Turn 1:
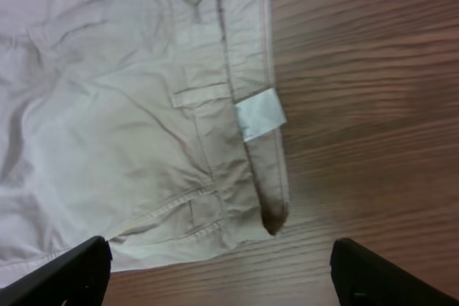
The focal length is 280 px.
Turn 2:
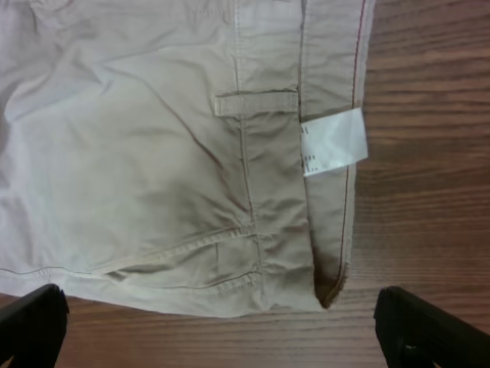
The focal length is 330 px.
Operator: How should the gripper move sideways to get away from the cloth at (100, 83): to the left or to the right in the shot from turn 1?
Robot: right
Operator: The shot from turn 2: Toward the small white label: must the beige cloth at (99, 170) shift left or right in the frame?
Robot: right
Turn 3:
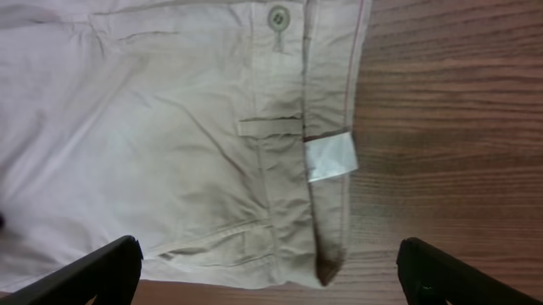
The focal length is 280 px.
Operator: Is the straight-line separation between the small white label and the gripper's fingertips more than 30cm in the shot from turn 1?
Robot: no
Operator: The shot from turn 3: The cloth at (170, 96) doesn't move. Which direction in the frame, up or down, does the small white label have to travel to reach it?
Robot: up
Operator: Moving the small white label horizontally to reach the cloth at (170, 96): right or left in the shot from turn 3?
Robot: left
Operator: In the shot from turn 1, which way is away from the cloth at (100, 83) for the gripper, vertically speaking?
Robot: down
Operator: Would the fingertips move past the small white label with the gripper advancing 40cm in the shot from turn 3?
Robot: yes
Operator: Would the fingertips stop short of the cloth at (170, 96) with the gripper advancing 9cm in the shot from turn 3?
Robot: yes
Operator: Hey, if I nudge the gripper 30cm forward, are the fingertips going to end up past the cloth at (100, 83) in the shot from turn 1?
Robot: yes
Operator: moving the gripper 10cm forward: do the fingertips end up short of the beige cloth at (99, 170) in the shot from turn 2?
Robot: yes
